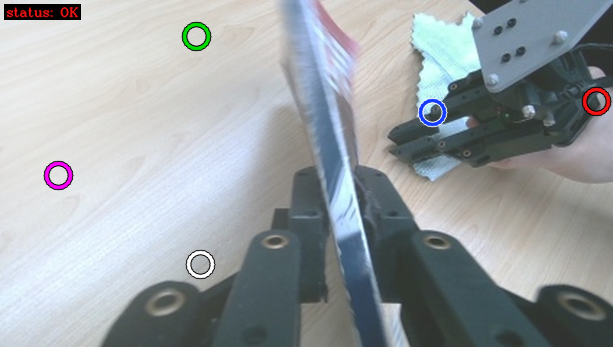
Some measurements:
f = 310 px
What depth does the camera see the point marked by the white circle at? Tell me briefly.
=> 8.7 inches, roughly.
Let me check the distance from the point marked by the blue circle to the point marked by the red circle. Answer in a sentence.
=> I get 4.0 inches.
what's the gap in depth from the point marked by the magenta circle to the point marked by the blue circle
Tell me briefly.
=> Roughly 1.5 inches farther from the camera.
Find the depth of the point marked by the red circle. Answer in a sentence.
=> The camera is 7.4 inches from the point marked by the red circle.
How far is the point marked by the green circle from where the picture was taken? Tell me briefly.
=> Maybe 11.8 inches.
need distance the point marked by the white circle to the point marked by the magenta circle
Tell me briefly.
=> About 4.7 inches.
